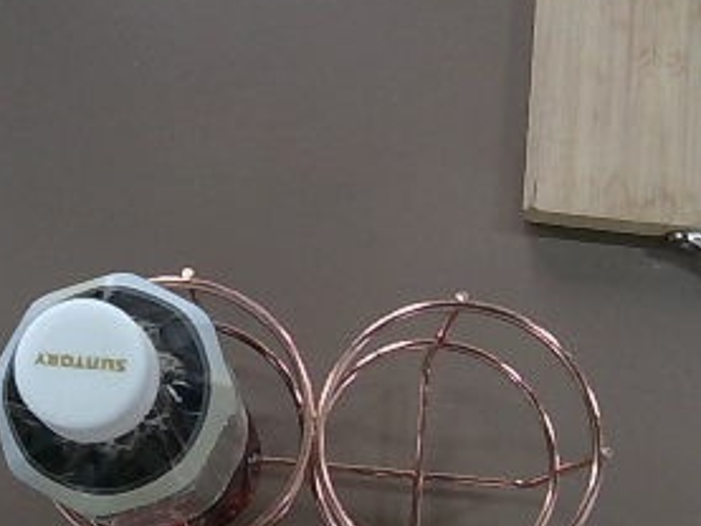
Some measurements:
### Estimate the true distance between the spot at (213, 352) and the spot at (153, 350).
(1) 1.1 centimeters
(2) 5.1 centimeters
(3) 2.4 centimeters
3

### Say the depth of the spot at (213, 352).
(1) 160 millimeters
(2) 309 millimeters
2

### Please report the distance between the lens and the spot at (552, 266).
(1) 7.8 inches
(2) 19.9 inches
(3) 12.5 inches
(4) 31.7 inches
2

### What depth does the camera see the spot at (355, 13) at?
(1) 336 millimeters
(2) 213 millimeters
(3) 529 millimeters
3

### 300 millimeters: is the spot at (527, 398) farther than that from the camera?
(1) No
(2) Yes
2

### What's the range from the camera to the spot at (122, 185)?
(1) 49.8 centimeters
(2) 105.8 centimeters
1

